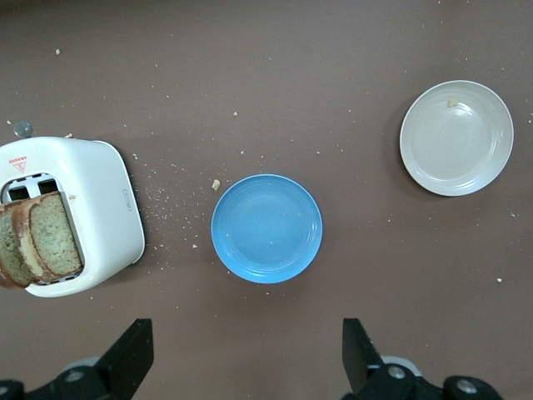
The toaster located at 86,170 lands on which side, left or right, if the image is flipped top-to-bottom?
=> left
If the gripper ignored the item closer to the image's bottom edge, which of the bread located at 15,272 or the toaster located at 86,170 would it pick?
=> the toaster
